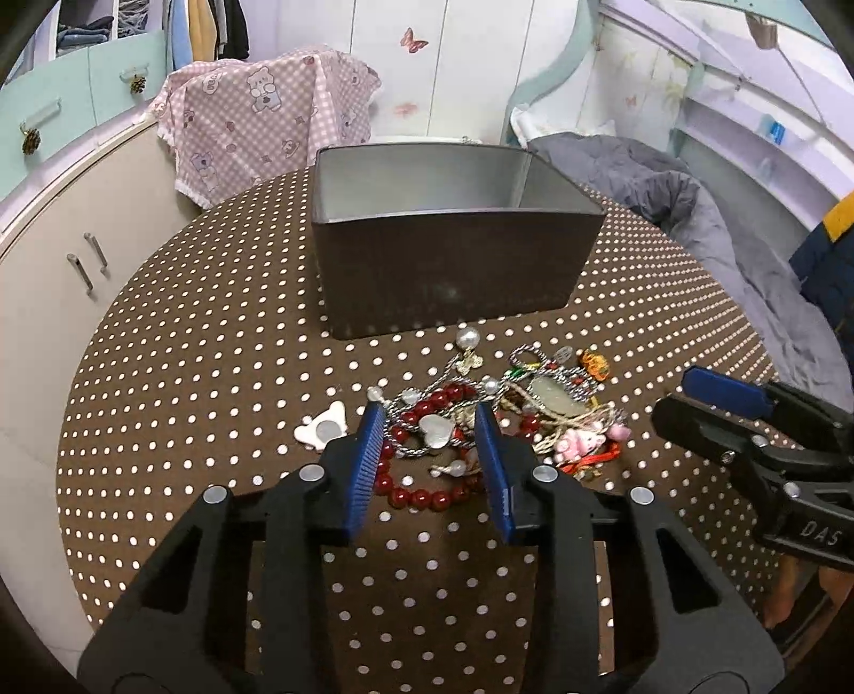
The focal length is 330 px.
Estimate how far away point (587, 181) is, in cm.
102.9
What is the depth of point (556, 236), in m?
0.145
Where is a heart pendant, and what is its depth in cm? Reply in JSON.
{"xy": [435, 430], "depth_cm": 12.3}
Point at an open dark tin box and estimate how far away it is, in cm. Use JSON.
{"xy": [448, 255], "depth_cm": 13.8}
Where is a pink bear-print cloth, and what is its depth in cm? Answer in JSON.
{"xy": [267, 117], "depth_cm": 64.7}
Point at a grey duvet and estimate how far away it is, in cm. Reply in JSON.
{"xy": [694, 213], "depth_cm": 66.2}
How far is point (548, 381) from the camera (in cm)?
14.7
